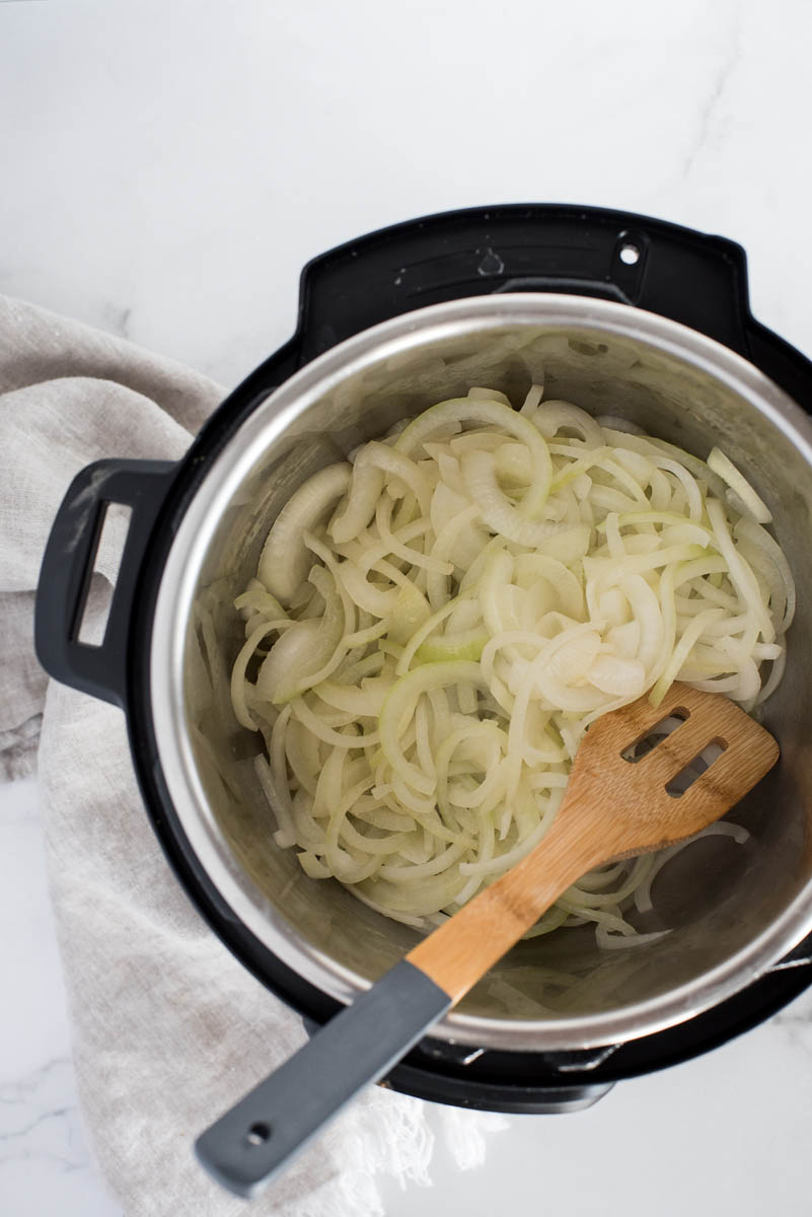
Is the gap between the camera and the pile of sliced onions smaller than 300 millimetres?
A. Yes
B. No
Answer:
B. No
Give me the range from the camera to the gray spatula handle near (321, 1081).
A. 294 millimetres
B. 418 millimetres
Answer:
B. 418 millimetres
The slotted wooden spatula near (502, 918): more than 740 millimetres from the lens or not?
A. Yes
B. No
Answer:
B. No
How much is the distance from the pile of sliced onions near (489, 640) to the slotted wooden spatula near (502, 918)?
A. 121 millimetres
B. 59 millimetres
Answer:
A. 121 millimetres
